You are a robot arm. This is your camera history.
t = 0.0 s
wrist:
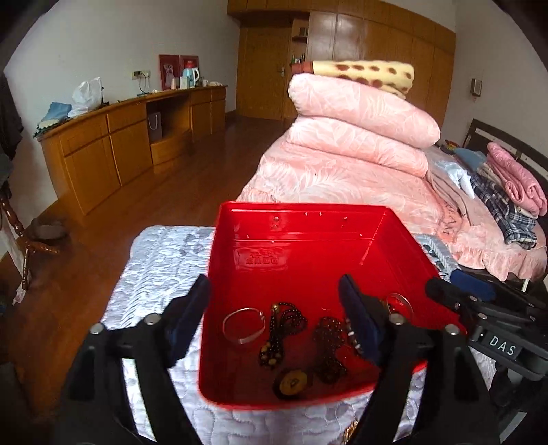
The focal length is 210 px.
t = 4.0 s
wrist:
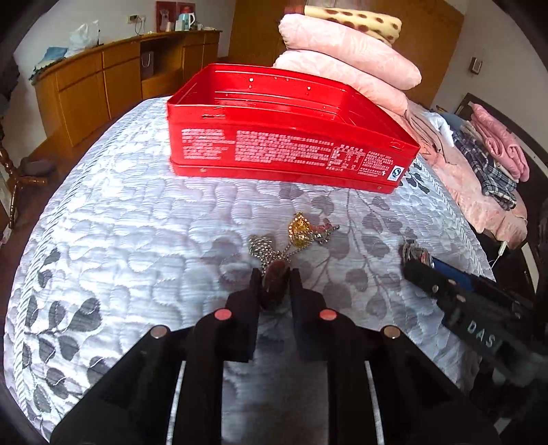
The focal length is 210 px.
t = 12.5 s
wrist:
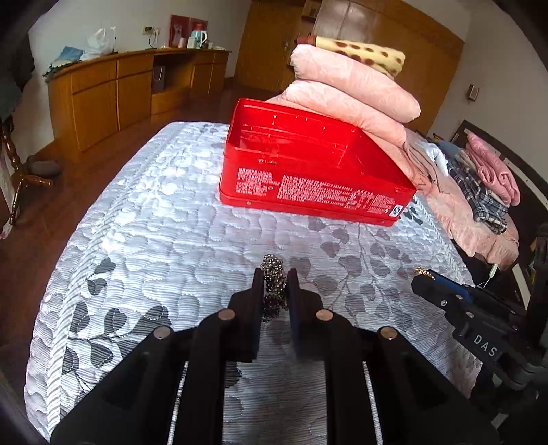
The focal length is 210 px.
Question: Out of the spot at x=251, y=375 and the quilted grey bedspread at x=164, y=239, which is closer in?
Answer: the spot at x=251, y=375

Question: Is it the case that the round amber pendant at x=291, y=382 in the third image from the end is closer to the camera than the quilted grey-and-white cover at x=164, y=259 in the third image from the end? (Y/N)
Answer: Y

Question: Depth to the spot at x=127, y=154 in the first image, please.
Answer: approximately 46.9 inches

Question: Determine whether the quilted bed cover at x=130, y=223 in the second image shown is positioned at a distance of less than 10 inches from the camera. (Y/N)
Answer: Y

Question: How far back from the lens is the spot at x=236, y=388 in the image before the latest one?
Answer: approximately 3.4 inches

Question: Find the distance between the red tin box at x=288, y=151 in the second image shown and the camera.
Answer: approximately 6.6 inches

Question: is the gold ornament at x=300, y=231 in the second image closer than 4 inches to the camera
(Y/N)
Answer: N

